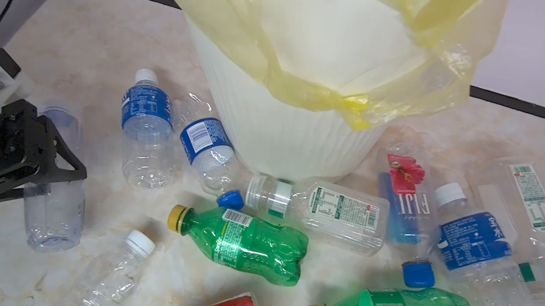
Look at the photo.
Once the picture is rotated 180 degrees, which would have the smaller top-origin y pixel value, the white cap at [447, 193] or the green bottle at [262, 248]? The green bottle
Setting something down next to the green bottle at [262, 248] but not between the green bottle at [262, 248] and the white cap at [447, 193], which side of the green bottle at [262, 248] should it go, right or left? Left
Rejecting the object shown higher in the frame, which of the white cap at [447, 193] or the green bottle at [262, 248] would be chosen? The green bottle
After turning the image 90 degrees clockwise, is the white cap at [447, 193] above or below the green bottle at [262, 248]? Below
